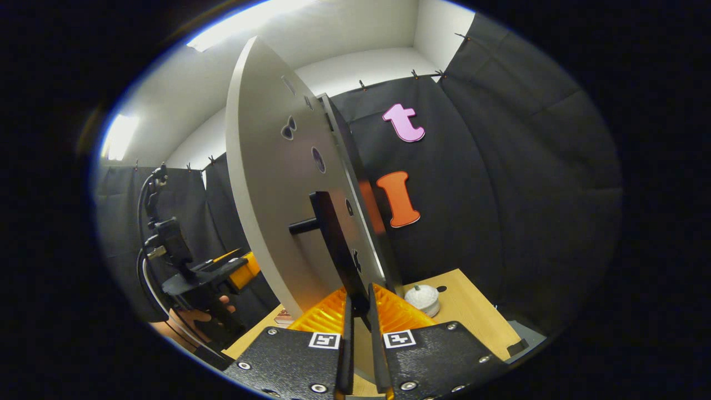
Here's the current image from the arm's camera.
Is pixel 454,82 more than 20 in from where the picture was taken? Yes.
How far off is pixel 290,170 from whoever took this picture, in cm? 13.4 cm.
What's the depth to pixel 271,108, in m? 0.123 m.
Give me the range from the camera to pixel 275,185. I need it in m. 0.108 m.
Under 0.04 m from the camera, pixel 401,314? No.
